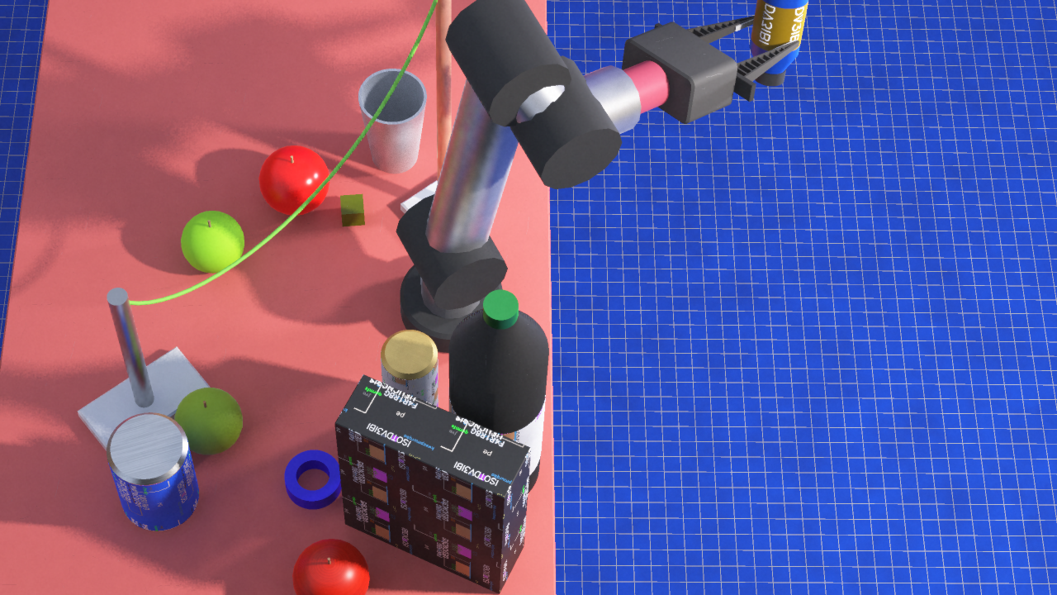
which farther the can at (153, 471) or the cup at (395, 119)	cup
the bottle at (777, 32) z-depth (feet)	6.5
point (1015, 540)/point (388, 88) farther from lens	point (1015, 540)
deeper object, point (114, 305) vs point (946, 588)	point (946, 588)
